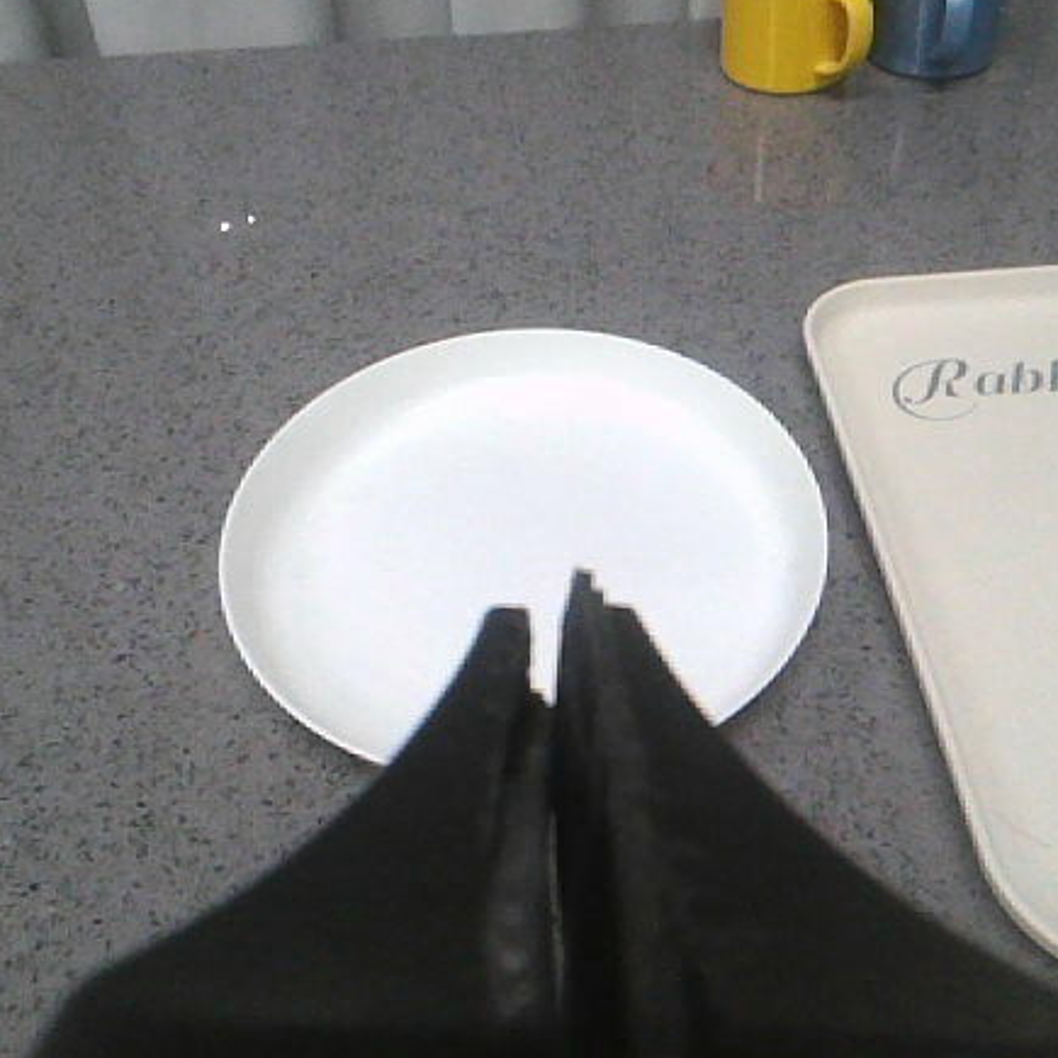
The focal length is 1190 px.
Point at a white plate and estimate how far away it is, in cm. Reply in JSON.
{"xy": [475, 468], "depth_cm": 41.4}
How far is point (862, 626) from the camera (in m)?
0.357
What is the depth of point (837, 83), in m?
0.618
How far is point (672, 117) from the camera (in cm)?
59.9
